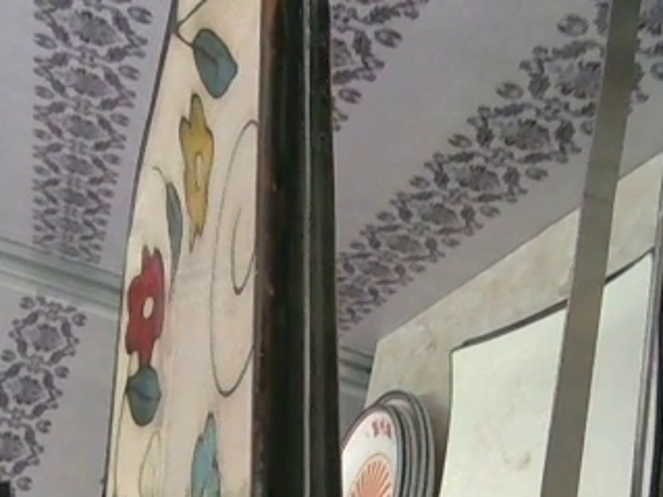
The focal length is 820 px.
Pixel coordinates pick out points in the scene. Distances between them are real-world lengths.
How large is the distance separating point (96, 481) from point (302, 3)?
31.01 inches

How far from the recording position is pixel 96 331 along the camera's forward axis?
2.772 feet

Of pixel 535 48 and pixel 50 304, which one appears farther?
pixel 50 304

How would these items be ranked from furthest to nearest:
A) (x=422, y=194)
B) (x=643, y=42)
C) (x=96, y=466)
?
(x=96, y=466)
(x=422, y=194)
(x=643, y=42)

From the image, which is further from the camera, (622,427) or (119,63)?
(119,63)

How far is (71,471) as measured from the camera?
2.583ft

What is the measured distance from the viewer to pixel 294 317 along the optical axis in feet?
0.232

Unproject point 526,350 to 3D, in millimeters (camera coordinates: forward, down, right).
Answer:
(524, 65, 123)

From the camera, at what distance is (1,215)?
78.0 cm

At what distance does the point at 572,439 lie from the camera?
283 millimetres

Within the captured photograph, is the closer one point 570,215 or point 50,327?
point 570,215

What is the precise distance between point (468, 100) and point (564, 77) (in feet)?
0.189

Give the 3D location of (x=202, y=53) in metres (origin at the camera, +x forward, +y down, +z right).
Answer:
(0.147, -0.034, -0.023)

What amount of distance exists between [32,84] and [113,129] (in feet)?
0.212

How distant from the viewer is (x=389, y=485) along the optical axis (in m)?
0.637

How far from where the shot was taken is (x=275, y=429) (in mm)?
67

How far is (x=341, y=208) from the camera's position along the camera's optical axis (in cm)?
64.0

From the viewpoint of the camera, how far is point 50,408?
0.802 meters

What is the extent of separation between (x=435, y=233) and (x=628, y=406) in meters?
0.239

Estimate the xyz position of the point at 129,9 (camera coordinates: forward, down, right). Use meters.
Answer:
(0.487, -0.139, -0.118)

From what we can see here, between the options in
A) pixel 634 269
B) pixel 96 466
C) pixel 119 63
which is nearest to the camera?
pixel 634 269

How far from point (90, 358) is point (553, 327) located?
1.686ft

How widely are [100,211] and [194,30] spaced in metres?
0.600
